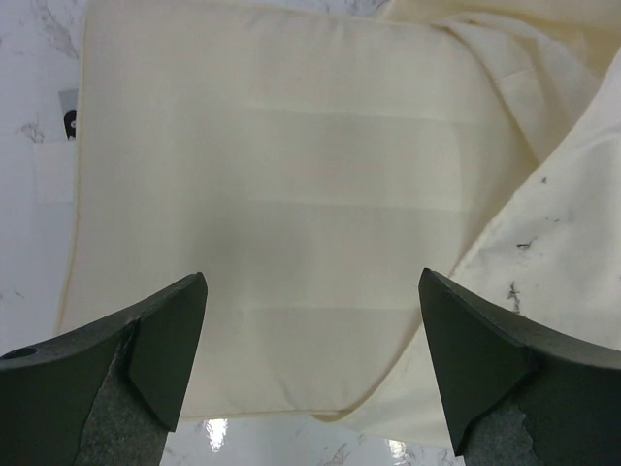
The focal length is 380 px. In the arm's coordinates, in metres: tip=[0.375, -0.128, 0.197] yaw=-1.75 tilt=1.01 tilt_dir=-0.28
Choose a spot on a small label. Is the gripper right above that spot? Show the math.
Small label: at (66, 121)
Spot straight below the gripper: (282, 282)
Offset right in the image ≈ -0.177 m
Offset up in the image ≈ 0.130 m
Image right, in the arm's axes = (cos(yaw), sin(yaw)) = (cos(-1.75), sin(-1.75)) = (-0.178, -0.984)
Image up, in the arm's axes = (-sin(yaw), cos(yaw)) = (0.984, -0.178)
Move = offset right × image right + offset up × image up = -0.177 × (-0.178, -0.984) + 0.130 × (0.984, -0.178) = (0.159, 0.151) m
Goal = tip + move = (0.375, -0.128) + (0.159, 0.151) = (0.534, 0.023) m
Distance to move = √(0.159² + 0.151²) = 0.219 m
Lined up (within 0.02 m)? 0.219 ≥ 0.02, so no
